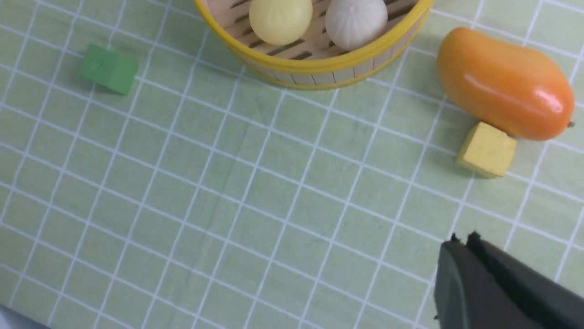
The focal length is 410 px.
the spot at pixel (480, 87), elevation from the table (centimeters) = 5
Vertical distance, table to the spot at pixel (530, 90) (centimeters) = 6
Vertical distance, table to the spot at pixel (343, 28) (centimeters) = 6
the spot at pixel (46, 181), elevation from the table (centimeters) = 0
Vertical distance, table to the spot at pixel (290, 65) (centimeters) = 7
